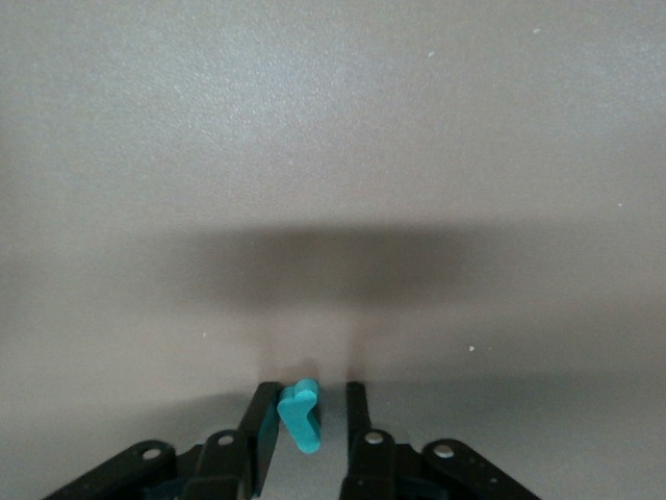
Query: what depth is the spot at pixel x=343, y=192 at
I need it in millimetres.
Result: About 142 mm from the camera.
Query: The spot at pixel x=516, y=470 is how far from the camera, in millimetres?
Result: Somewhere near 168 mm.
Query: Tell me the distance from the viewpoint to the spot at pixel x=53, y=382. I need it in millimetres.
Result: 151 mm or so.
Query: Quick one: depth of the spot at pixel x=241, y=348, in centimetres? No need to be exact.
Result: About 15 cm.
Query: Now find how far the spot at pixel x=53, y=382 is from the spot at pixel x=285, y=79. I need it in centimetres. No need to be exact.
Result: The distance is about 14 cm.
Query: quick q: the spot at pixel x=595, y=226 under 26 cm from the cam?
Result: Yes.
